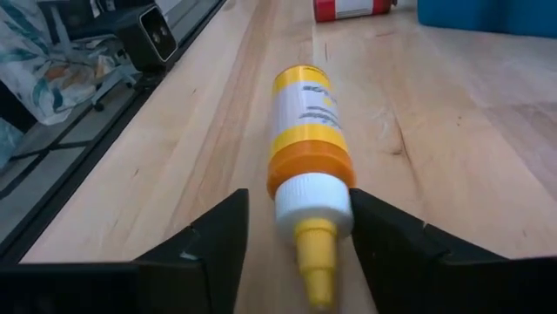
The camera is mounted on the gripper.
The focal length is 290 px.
[request] the orange-banded bottle how wide
(in millimeters) A rough figure will do. Leave out the unit.
[reply] 28
